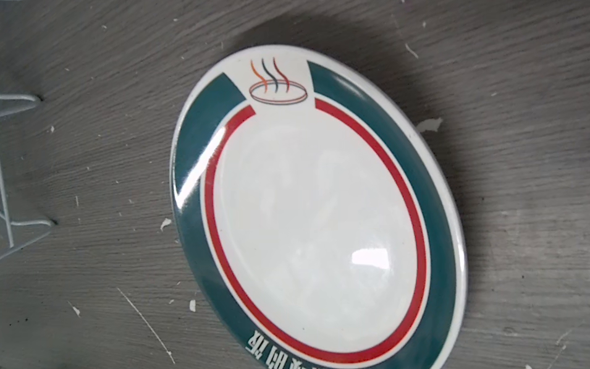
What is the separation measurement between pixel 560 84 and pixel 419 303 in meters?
0.106

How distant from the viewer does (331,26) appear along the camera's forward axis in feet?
0.613

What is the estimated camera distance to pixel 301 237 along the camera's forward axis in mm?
231

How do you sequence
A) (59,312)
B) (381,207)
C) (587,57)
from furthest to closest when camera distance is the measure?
(59,312), (381,207), (587,57)

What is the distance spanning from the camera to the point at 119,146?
0.322m

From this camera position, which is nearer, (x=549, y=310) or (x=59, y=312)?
(x=549, y=310)

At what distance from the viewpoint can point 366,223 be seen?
0.198 m

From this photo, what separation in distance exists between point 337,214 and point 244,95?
71 mm

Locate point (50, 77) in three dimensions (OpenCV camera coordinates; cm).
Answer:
(-17.6, -7.5, 34.9)

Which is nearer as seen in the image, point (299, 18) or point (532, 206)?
point (532, 206)

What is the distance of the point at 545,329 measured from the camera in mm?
163

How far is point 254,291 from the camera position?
0.866ft

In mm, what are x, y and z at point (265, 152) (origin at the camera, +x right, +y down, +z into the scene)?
(-13, -16, 224)

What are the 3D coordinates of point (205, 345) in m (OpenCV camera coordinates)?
(-0.062, 0.112, 0.334)

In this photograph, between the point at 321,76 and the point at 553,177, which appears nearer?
the point at 553,177

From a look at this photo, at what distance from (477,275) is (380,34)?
0.356 ft

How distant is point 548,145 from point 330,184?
0.101 metres

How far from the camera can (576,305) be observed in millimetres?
151

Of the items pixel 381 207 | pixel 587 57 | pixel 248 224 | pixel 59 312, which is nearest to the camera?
pixel 587 57

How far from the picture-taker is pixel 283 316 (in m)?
0.256

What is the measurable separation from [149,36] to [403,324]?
0.693 ft

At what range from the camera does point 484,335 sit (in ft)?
0.600

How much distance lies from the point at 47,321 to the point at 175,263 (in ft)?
0.883
